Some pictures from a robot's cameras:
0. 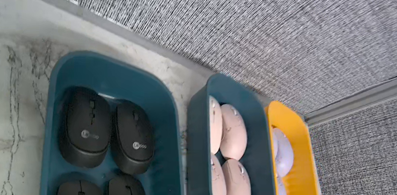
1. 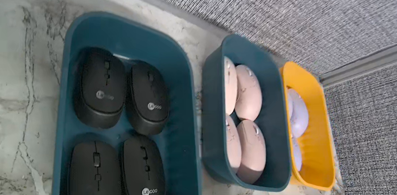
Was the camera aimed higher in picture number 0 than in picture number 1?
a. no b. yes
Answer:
b
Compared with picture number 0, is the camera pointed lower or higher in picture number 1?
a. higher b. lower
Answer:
b
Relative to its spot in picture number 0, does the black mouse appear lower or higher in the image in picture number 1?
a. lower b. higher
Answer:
b
